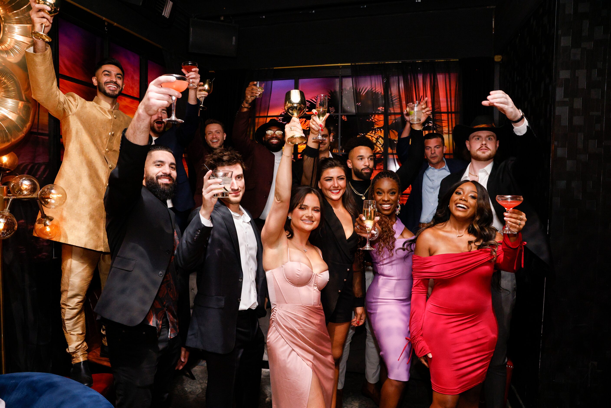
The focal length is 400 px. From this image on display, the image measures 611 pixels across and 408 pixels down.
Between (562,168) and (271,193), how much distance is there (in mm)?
2523

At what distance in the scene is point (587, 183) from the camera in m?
2.62

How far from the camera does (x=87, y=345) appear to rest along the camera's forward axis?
2951mm

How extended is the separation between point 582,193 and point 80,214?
339 centimetres

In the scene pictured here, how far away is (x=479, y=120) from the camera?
3.45 m

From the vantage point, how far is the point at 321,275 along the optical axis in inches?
94.1

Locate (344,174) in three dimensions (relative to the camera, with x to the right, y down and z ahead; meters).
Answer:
(0.28, -0.21, 2.87)

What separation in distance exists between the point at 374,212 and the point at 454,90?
324 centimetres

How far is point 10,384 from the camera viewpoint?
5.29 ft

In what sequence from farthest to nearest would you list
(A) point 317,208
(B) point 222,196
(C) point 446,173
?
(C) point 446,173 → (A) point 317,208 → (B) point 222,196

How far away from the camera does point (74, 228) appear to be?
2721 millimetres

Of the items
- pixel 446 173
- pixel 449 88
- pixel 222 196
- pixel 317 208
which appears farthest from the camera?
pixel 449 88

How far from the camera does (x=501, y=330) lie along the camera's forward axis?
2.83 meters

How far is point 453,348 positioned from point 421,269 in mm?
491

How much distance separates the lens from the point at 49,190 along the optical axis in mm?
2398

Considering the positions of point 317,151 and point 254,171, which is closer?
point 317,151

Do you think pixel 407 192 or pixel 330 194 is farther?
pixel 407 192

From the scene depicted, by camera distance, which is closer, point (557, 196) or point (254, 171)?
point (557, 196)

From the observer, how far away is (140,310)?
2.07 m

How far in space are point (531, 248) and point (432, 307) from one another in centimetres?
84

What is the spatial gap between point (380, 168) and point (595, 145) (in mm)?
2924

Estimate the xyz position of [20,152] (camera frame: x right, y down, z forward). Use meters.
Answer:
(-2.04, -0.37, 2.85)

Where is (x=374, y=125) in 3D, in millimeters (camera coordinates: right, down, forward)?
(926, -1060, 5352)
